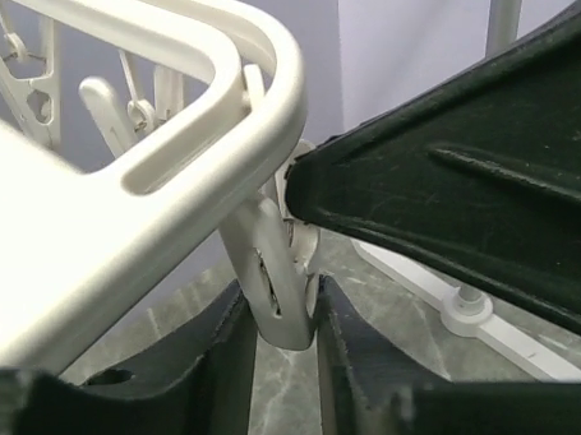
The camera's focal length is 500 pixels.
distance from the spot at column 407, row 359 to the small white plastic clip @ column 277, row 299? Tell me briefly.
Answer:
The distance is about 0.041 m.
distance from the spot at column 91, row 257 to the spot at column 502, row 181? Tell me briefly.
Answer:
The distance is about 0.077 m.
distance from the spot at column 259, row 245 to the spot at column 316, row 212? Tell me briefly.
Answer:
The distance is about 0.018 m.
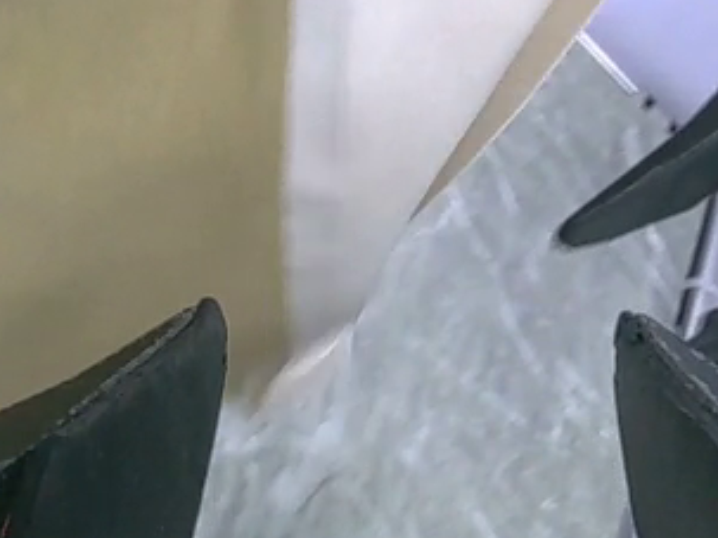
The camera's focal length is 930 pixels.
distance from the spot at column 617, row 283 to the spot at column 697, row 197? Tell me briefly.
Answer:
The distance is about 0.336 m.
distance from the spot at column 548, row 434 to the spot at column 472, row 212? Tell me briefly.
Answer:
The distance is about 0.131 m.
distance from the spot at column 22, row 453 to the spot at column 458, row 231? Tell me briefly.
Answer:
The distance is about 0.434 m.
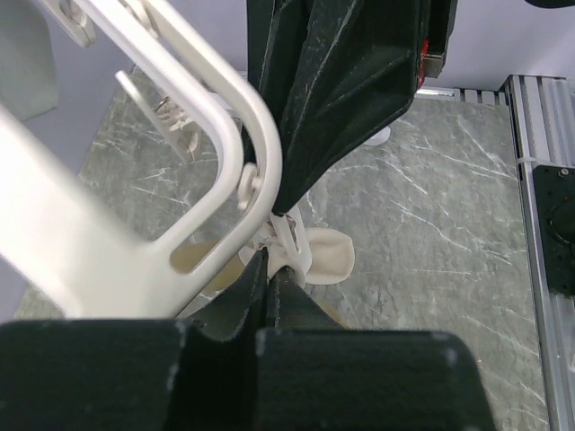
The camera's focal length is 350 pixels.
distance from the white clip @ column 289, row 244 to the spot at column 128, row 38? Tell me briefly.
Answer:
The distance is about 0.089 m.
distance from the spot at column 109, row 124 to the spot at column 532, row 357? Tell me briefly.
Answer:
The distance is about 0.738 m.
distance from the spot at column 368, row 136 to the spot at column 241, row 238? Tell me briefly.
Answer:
The distance is about 0.074 m.
